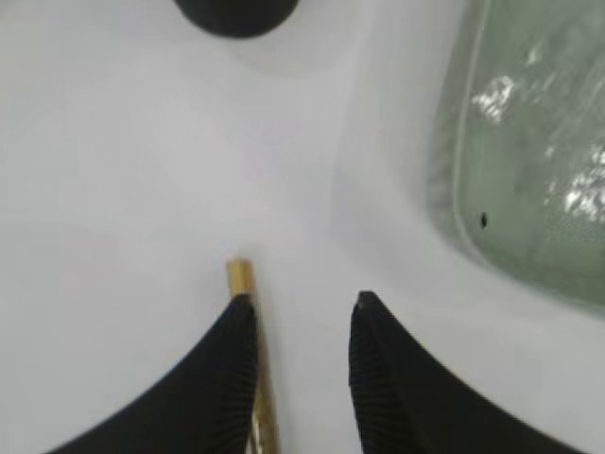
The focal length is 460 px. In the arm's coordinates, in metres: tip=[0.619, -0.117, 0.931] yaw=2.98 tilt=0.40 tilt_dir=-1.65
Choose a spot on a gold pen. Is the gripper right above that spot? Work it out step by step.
Gold pen: pixel (240, 275)
Spot straight below the gripper: (304, 246)
Gap right in the image ≈ -0.035 m
Gap up in the image ≈ -0.015 m
Image right, in the arm's axes = (cos(yaw), sin(yaw)) = (cos(2.98), sin(2.98)) = (-0.987, 0.161)
Image up, in the arm's axes = (-sin(yaw), cos(yaw)) = (-0.161, -0.987)
Move = gap right × image right + gap up × image up = -0.035 × (-0.987, 0.161) + (-0.015) × (-0.161, -0.987) = (0.037, 0.009) m
Target = tip + move = (0.619, -0.117) + (0.037, 0.009) = (0.656, -0.108) m
Distance to move = √(0.037² + 0.009²) = 0.038 m
Lined up (within 0.02 m)? 0.038 ≥ 0.02, so no
